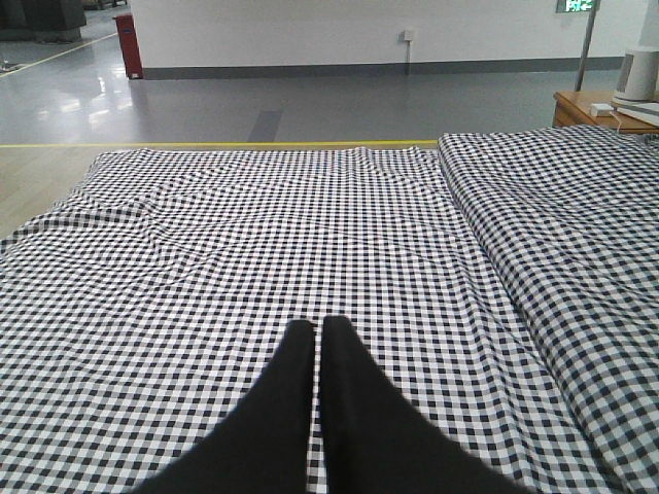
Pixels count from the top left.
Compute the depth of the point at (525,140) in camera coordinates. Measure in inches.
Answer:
around 51.7 inches
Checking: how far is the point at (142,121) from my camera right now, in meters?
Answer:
around 3.634 meters
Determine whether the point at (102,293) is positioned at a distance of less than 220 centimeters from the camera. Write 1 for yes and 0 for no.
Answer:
1
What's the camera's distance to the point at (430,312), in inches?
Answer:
around 32.8 inches
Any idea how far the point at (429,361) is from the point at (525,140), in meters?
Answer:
around 0.801 meters
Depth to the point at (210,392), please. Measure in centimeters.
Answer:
around 69.8 centimeters
